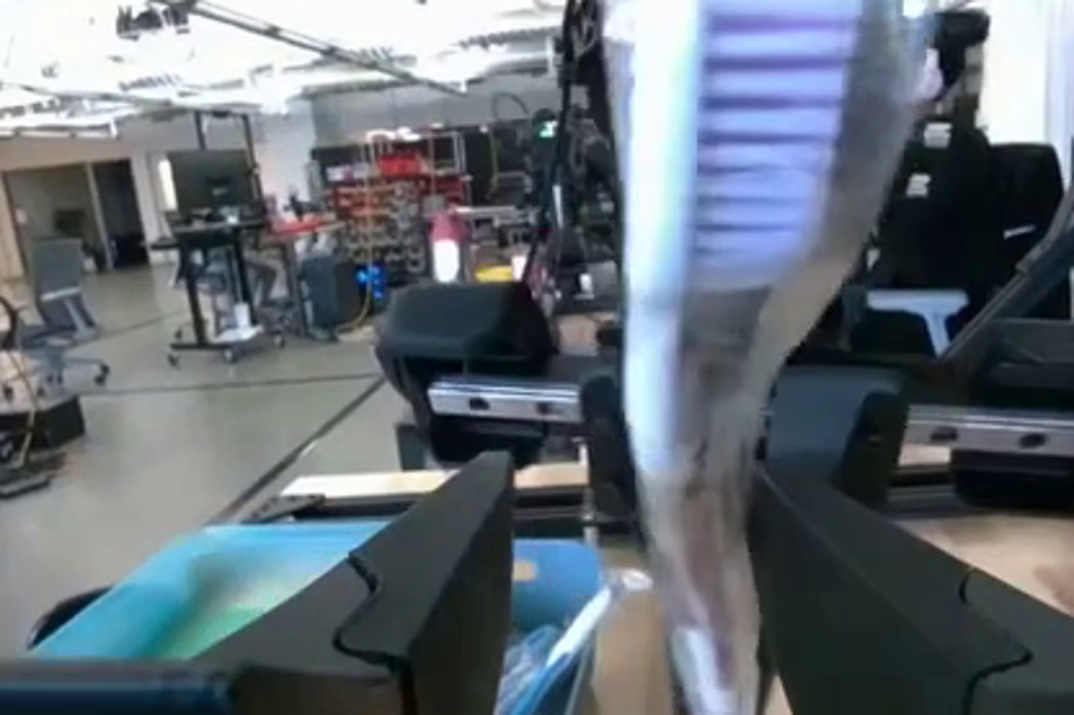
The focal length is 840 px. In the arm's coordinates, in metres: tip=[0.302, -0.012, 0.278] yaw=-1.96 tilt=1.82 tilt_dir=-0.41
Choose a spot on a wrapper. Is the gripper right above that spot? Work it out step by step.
Wrapper: at (747, 228)
Going straight down, the gripper lands at: (635, 508)
Offset right in the picture ~ 0.008 m
Offset up in the picture ~ -0.036 m (measured parallel to the ground, though from here the point appears above the landing spot)
Picture right, in the arm's axes = (cos(yaw), sin(yaw)) = (cos(-1.96), sin(-1.96)) = (-0.379, -0.925)
Picture up, in the arm's axes = (-sin(yaw), cos(yaw)) = (0.925, -0.379)
Move = offset right * picture right + offset up * picture up = 0.008 * (-0.379, -0.925) + (-0.036) * (0.925, -0.379) = (-0.036, 0.006) m
New position = tip + move = (0.302, -0.012) + (-0.036, 0.006) = (0.266, -0.006) m
Length of the move = sqrt((-0.036)**2 + 0.006**2) = 0.036 m
Lined up (within 0.02 m)? 0.036 >= 0.02, so no
